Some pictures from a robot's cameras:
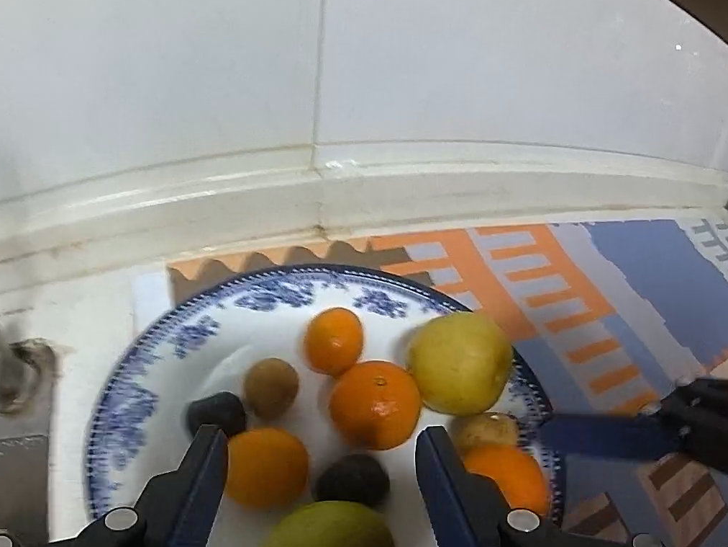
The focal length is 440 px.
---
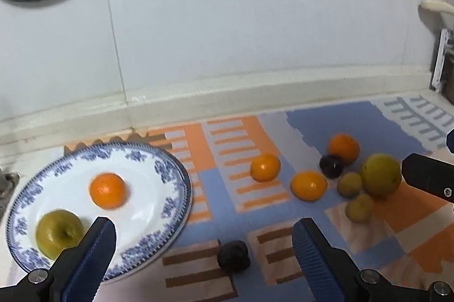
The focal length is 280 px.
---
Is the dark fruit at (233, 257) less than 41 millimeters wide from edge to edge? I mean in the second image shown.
Yes.
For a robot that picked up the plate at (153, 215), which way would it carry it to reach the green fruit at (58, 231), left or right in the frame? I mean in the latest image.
Left.
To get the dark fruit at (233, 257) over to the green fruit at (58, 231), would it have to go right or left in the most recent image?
Left.
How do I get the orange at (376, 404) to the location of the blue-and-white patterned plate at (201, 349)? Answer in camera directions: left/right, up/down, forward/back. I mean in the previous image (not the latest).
84 millimeters left; 20 millimeters up; 45 millimeters forward.
